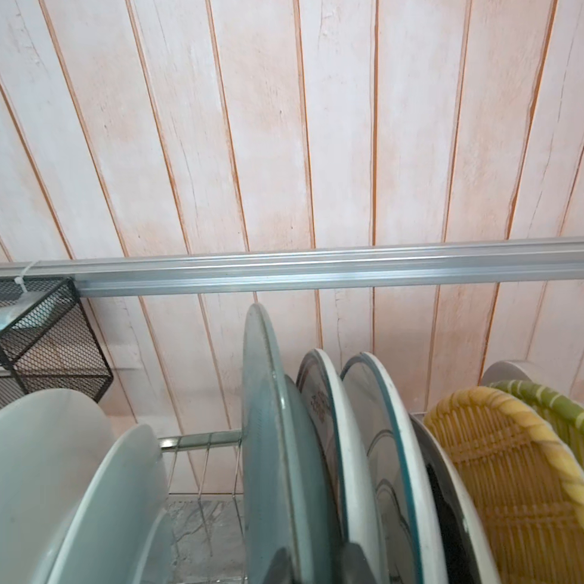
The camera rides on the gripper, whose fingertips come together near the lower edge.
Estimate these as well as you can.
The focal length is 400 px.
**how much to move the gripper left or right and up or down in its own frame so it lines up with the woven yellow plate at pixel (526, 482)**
3.1 inches right, 1.1 inches down

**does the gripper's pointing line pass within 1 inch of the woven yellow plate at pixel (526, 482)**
no

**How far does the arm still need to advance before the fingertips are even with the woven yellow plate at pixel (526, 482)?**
about 2.2 inches

